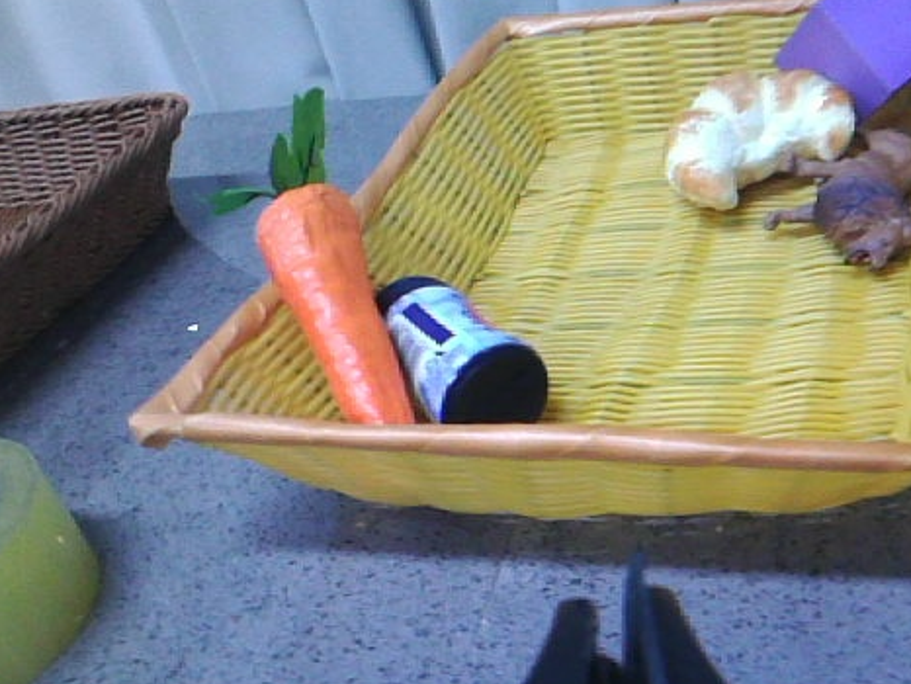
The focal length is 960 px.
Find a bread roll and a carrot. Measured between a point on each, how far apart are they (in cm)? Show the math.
Bread roll: at (747, 124), depth ≈ 48.9 cm
Carrot: at (313, 251), depth ≈ 37.2 cm
Difference in the image plane ≈ 20.3 cm
Depth difference = 48.9 − 37.2 = 11.7 cm
Straight-line distance = √(difference in the image plane² + depth difference²) = √(20.3² + 11.7²) = 23.4 cm
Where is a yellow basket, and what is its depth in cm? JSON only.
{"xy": [737, 370], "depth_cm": 40.1}
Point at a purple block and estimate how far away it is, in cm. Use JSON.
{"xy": [876, 28], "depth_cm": 47.7}
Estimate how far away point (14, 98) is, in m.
0.84
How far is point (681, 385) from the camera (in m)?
0.40
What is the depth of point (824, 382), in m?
0.39
